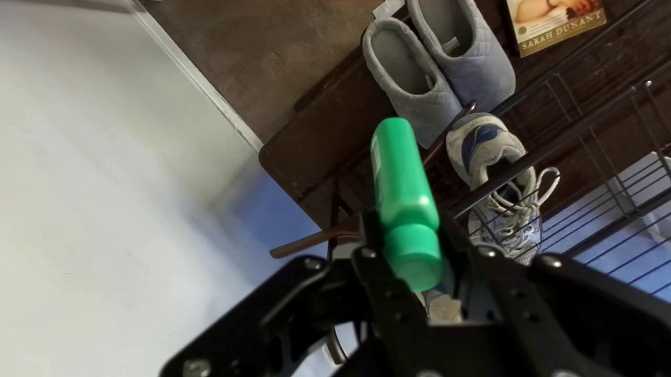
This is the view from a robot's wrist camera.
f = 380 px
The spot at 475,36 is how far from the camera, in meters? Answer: 0.587 m
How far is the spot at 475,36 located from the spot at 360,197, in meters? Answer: 0.346 m
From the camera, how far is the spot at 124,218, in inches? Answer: 27.6 in
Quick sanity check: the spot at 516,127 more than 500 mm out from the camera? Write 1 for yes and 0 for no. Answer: 1
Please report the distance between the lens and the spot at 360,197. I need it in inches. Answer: 30.1 in
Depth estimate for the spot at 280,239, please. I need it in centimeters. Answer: 115.5 cm
